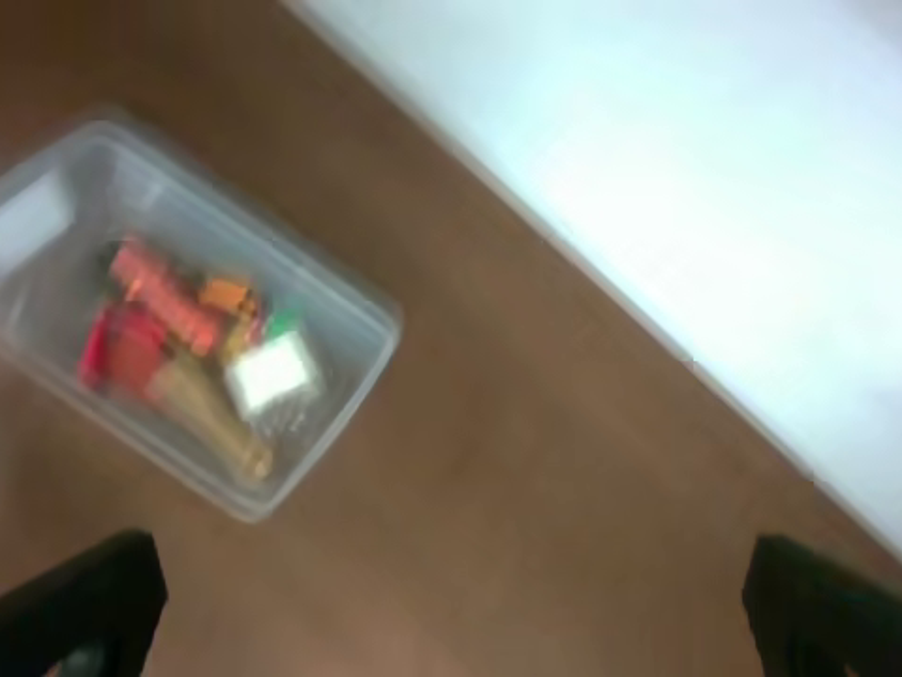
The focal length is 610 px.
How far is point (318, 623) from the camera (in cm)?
48.5
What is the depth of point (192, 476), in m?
0.503
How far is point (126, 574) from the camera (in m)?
0.085
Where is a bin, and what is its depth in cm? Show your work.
Pixel: (17, 224)
Edge pixels: (78, 408), (224, 198)
Size in the image = √((224 - 78)² + (408 - 198)²) = 256 px
Real size ≈ 21.2 cm
Distance = focal length × real size / size in the image = 610 × 21.2 / 256 = 50.5 cm
